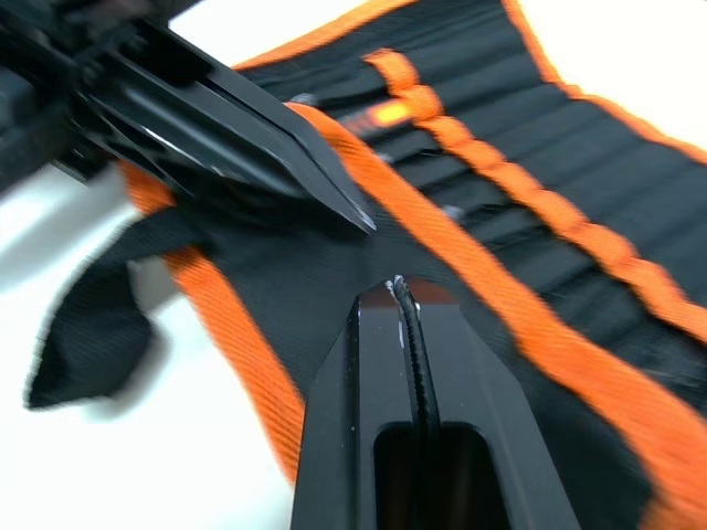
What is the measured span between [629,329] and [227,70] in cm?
12.2

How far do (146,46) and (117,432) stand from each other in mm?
94

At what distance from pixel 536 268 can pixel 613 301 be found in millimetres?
21

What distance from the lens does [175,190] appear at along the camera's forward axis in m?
0.118

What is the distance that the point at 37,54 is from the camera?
9.5 cm

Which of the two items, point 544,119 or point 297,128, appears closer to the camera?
point 297,128

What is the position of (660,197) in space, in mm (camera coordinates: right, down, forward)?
(96, -20, 133)

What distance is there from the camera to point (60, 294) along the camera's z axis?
107 mm

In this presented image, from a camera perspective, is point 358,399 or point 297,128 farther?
point 297,128

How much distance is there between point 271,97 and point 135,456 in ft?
0.308

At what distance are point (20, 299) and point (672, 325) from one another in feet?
0.531

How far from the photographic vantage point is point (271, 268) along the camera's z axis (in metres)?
0.112

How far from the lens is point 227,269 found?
11.2 cm

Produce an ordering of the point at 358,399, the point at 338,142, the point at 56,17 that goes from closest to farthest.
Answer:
the point at 358,399 < the point at 56,17 < the point at 338,142

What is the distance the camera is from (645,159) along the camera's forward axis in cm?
14.4

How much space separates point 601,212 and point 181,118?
0.120 metres

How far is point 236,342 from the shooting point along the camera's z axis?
10.3 cm

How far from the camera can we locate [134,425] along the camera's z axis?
99 millimetres

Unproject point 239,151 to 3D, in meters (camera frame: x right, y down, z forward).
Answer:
(-0.028, -0.027, 0.106)

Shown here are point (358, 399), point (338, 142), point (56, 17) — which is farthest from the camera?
point (338, 142)

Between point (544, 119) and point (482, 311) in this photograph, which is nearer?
point (482, 311)

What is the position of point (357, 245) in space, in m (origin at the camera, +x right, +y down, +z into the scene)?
(0.001, -0.004, 0.117)

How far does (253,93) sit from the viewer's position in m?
0.113
